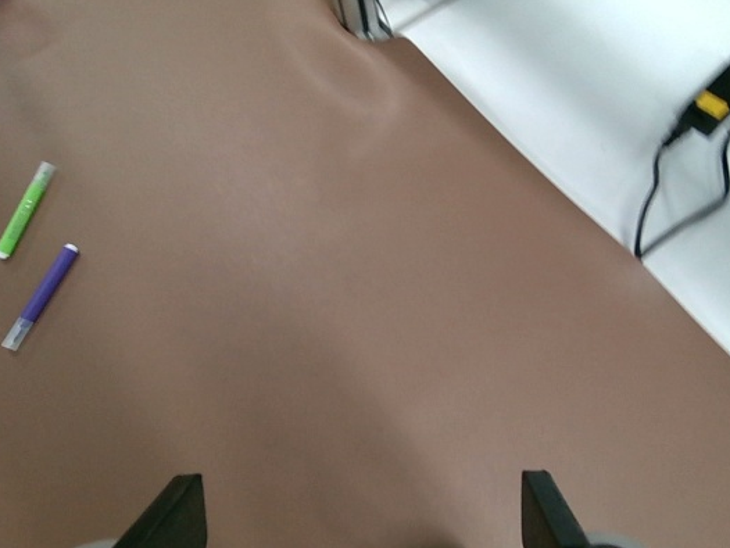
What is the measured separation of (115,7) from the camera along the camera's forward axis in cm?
82.1

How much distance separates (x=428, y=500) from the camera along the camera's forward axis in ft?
1.592

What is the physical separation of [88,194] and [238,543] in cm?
45.6

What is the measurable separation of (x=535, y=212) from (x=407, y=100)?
0.218m

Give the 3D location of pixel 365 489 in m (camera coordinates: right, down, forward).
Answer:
(0.001, 0.201, 0.498)

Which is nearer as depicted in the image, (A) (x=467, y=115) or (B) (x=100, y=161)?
(A) (x=467, y=115)

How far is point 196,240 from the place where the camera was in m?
0.636

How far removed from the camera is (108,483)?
539 millimetres

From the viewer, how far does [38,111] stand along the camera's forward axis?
75.8 cm

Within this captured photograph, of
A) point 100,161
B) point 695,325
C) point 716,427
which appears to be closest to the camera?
point 716,427

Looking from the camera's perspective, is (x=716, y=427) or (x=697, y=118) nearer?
(x=716, y=427)

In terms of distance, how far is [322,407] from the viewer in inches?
21.09

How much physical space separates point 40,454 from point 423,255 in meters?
0.446

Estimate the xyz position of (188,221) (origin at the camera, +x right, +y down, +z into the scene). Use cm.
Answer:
(-20.8, -6.2, 64.9)

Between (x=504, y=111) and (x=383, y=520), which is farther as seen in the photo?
(x=504, y=111)

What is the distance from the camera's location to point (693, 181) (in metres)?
0.576

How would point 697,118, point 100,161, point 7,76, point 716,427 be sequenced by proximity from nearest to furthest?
point 716,427, point 697,118, point 100,161, point 7,76

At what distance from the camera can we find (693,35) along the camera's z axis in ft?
2.140

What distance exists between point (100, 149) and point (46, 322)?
235 millimetres

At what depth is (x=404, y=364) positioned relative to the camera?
53.9 cm

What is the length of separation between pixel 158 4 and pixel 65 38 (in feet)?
0.466

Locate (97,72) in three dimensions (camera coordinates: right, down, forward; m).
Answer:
(-0.370, -0.280, 0.772)

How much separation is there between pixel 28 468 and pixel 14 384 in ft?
0.311
